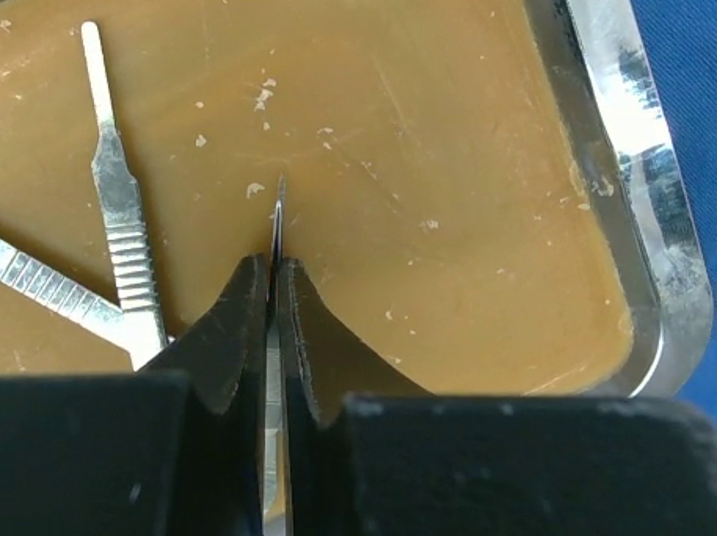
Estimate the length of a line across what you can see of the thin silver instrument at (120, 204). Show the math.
Real size ≈ 7.1 cm
Endpoints: (83, 26), (146, 327)
Size in pixels = √((146 − 83)² + (327 − 26)²) = 308 px
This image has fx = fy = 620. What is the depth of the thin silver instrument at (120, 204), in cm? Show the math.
Depth = focal length × real size / size in pixels = 620 × 7.1 / 308 = 14.3 cm
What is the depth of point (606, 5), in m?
0.128
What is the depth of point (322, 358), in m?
0.086
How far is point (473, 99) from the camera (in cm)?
14.0
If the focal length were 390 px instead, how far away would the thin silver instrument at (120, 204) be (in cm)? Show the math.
Depth = focal length × real size / size in pixels = 390 × 7.1 / 308 = 9.0 cm
